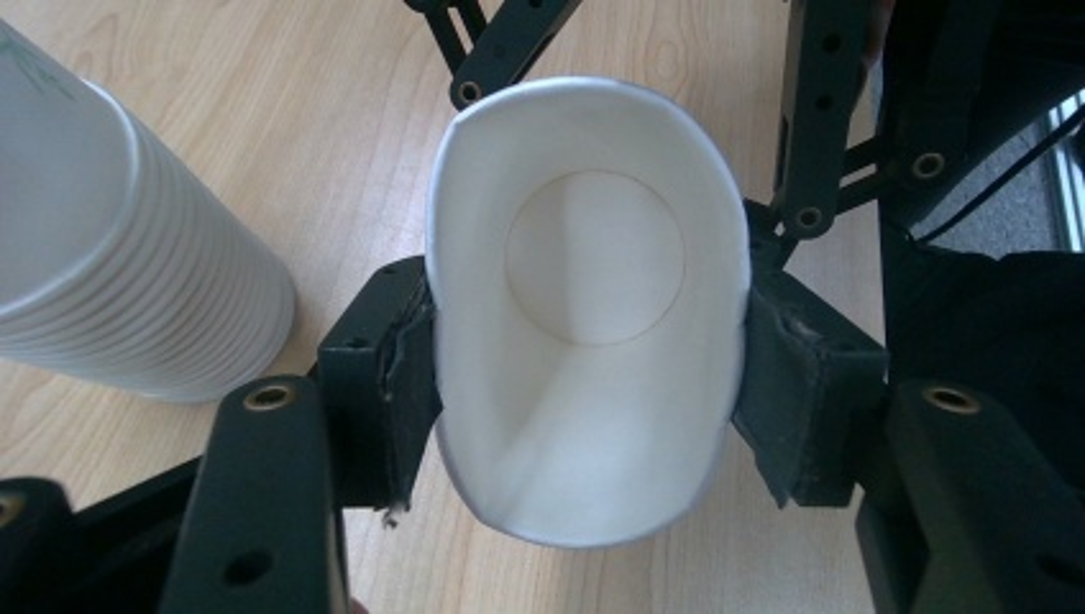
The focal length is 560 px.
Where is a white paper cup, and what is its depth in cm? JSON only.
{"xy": [589, 259], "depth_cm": 11.4}
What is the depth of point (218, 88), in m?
0.265
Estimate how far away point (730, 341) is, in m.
0.094
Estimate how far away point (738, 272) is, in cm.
9.3
